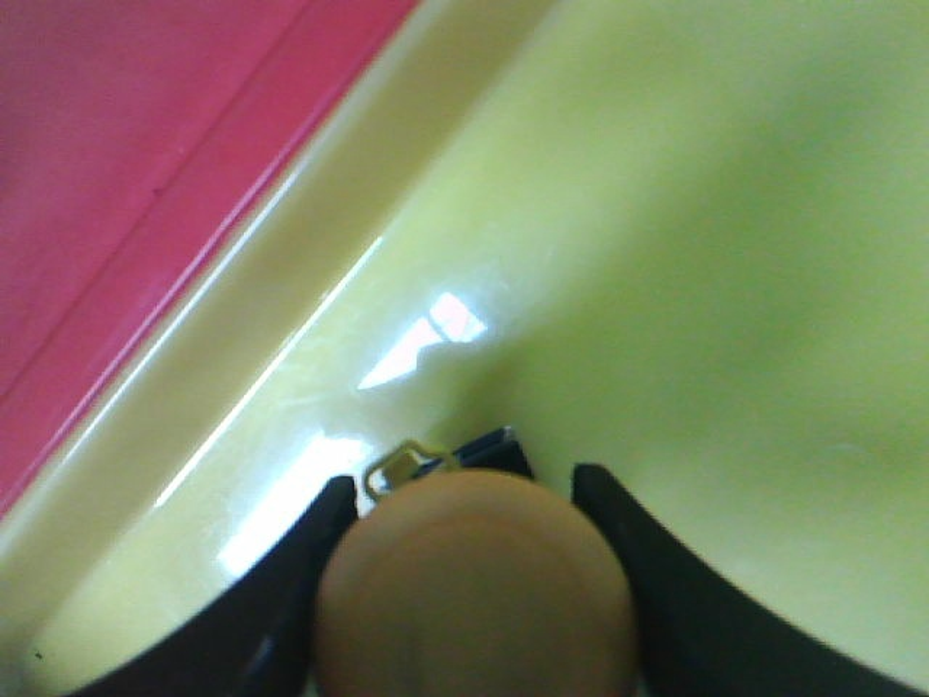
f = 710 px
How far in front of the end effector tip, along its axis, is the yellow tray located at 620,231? Along the gripper's pointing direction, the yellow tray located at 620,231 lies ahead of the fingertips by 49mm.
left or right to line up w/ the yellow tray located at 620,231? To bring the tool in line with the yellow tray located at 620,231, nudge it right.
